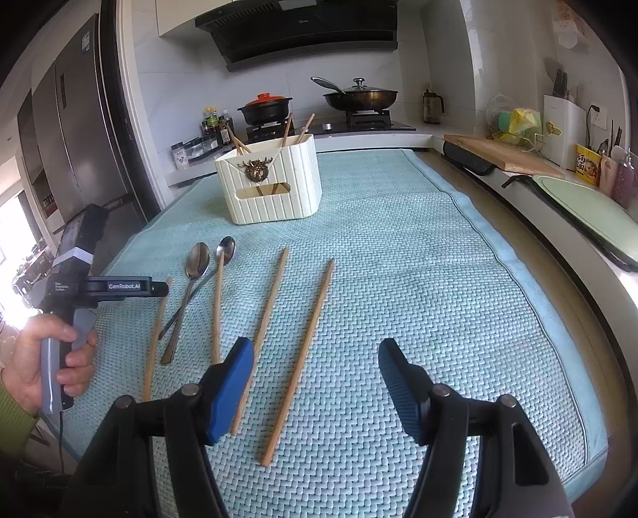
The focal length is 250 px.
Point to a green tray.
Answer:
(589, 207)

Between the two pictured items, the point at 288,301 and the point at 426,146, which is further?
the point at 426,146

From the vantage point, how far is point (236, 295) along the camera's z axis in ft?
0.888

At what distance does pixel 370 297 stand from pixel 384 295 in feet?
0.051

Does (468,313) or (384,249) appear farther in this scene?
(384,249)

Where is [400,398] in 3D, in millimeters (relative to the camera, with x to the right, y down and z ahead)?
(32, 47, 81)

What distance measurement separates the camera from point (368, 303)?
0.241 m

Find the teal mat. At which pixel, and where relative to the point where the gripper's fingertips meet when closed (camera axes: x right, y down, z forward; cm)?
(419, 279), offset (11.2, -3.3, 12.2)

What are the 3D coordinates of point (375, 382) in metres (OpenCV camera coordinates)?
(0.047, 0.083, 0.175)

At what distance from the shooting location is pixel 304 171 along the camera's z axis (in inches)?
13.95

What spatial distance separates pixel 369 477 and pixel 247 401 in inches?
4.41

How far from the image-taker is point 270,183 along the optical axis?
36.4 cm

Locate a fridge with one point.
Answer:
(80, 132)

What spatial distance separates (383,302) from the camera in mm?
239

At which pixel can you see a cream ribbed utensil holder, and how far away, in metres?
(271,185), 0.370 metres

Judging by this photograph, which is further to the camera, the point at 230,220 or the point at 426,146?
the point at 426,146

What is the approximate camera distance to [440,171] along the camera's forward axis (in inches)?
20.94

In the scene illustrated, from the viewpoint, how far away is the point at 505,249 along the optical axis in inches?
10.52

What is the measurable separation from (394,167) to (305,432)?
62.3cm

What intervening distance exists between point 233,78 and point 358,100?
78.3cm

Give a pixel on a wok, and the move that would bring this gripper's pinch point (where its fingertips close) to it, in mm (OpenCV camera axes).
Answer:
(361, 97), offset (174, -719, 618)

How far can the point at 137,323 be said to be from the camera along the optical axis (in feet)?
0.868

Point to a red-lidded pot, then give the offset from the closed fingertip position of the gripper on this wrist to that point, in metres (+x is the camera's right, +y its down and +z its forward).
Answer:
(264, 107), offset (-0.212, -0.743, 0.708)
